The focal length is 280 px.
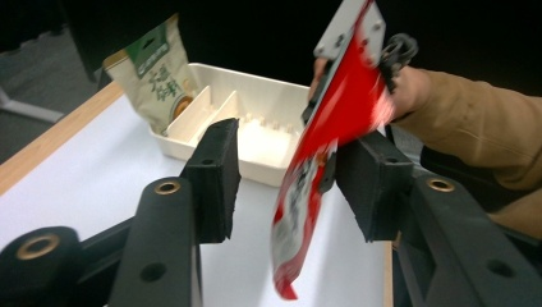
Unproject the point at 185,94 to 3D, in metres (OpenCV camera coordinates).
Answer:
(-0.136, -0.096, 0.444)

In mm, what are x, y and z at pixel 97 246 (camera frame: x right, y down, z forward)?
(-42, 22, 66)

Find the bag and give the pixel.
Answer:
[332, 128]

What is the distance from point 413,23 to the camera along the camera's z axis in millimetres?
712

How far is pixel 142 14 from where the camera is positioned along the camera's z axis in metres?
1.156

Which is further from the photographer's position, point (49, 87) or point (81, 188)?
point (49, 87)

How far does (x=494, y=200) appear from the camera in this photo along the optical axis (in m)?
0.403

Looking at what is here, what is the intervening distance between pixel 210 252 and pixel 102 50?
1422 millimetres

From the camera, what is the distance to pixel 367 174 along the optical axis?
8.6 cm

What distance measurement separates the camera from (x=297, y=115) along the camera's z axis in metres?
0.462

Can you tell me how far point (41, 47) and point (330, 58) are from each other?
8.261ft

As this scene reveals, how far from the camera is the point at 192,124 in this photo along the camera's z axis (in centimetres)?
44.6

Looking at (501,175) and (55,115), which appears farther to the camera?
(55,115)

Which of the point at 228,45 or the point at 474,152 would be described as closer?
the point at 474,152

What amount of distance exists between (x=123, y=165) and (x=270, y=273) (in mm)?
272

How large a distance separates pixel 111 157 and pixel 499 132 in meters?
0.523

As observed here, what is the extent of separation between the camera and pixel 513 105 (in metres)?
0.315

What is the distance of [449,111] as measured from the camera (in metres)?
0.310
